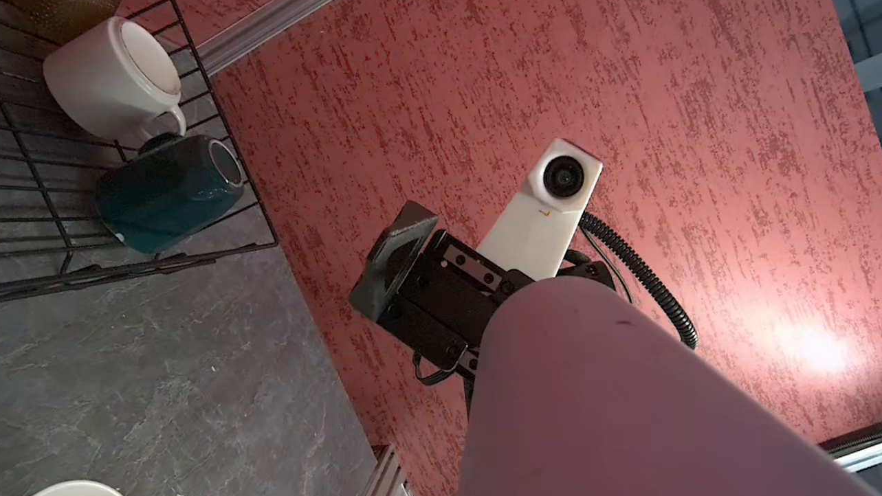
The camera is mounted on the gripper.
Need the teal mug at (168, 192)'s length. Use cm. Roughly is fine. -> 13
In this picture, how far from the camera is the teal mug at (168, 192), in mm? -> 432
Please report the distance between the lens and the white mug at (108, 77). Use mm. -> 428
